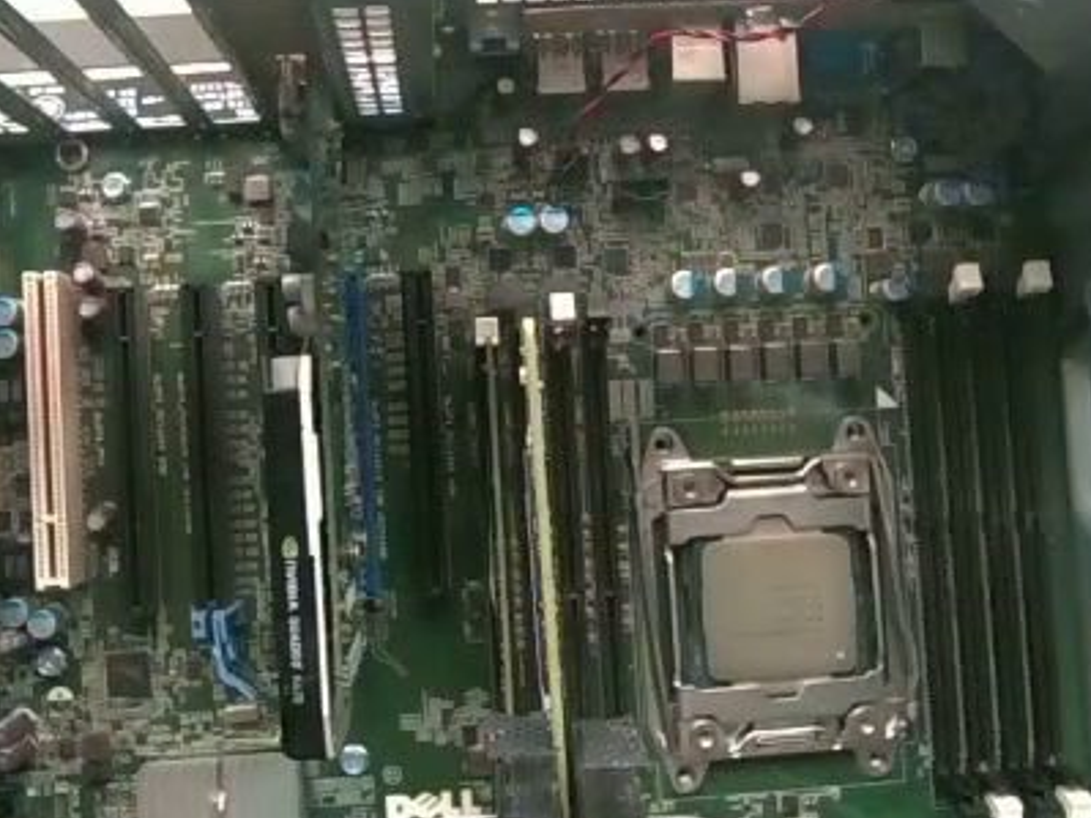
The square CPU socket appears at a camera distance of 12 inches.
